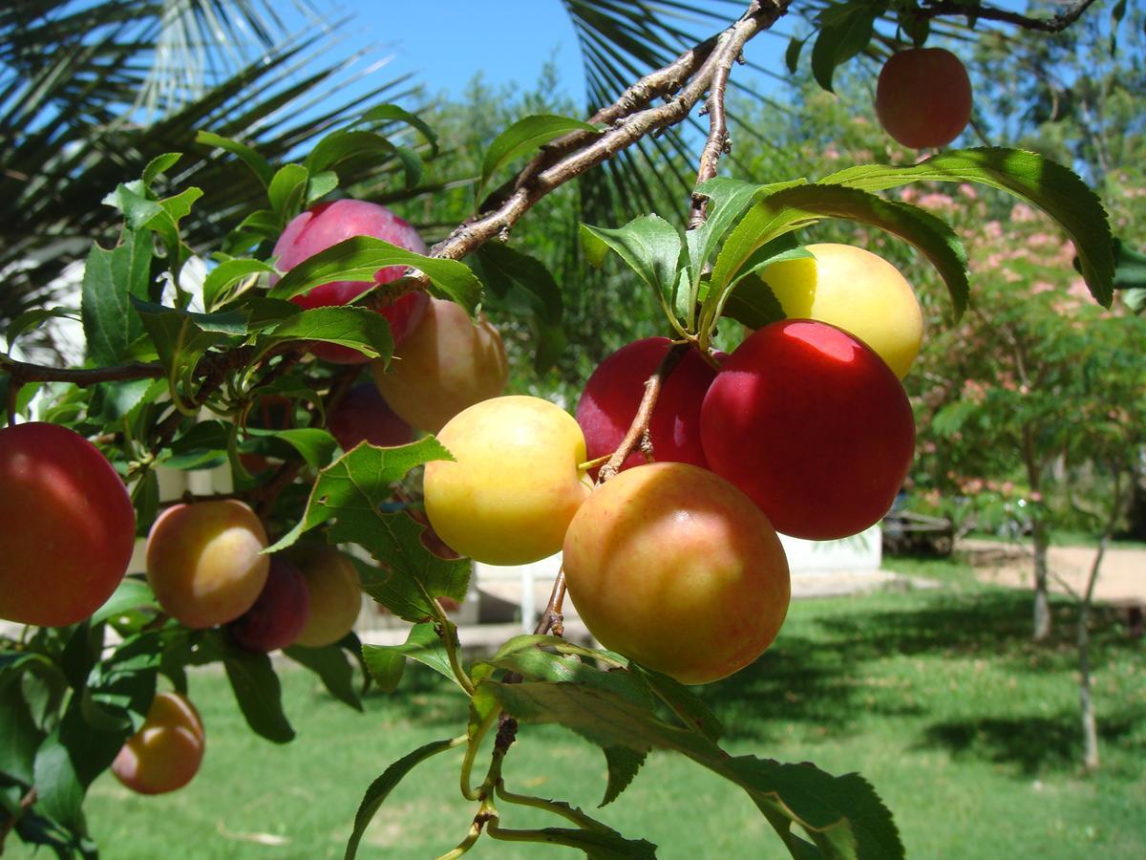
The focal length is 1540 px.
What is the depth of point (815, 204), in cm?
30.3
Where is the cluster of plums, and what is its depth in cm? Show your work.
Pixel: (706, 471)
Opposite edges: (482, 561), (919, 340)
Size in the image = √((919 - 482)² + (561 - 340)²) = 490 px
Physical size ≈ 9.8 cm
Distance = focal length × physical size / size in the image = 1540 × 9.8 / 490 = 30.8 cm
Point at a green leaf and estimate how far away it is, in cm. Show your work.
Pixel: (1022, 185)
Opposite edges: (825, 177), (1110, 231)
Size in the image = √((1110 - 825)² + (231 - 177)²) = 290 px
Physical size ≈ 5.8 cm
Distance = focal length × physical size / size in the image = 1540 × 5.8 / 290 = 30.8 cm
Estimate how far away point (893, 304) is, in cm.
34.8
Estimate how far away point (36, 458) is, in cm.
34.2
